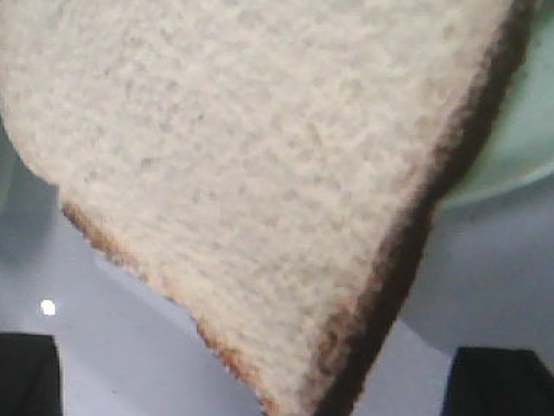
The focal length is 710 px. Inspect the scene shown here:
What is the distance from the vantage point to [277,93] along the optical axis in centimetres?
14.8

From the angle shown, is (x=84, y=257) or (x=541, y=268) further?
(x=84, y=257)

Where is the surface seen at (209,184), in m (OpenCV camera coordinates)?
(-0.015, -0.005, 0.161)

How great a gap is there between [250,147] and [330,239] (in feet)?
0.094

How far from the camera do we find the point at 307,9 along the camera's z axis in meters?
0.142

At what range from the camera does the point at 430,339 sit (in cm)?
17.6

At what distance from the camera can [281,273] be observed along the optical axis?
0.481ft

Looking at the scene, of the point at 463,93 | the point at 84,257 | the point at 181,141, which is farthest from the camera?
the point at 84,257

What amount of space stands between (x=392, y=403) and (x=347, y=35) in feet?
0.320

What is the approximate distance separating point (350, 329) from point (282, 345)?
0.017m

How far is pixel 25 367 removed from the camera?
0.330 feet

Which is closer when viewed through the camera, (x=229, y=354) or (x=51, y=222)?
(x=229, y=354)

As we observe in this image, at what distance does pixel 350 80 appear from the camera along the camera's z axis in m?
0.136

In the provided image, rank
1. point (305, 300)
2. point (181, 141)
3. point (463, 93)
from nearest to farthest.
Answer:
point (463, 93), point (305, 300), point (181, 141)

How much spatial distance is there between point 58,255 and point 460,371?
198 millimetres

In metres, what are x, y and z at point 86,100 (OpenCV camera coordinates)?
(-0.050, -0.028, 0.185)

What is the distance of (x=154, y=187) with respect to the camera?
172 mm

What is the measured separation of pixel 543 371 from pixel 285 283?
55 millimetres

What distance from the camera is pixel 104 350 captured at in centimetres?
26.0

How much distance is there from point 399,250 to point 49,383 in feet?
0.212

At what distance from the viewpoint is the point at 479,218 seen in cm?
16.4

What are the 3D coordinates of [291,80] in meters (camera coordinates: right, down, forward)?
(0.003, -0.026, 0.145)
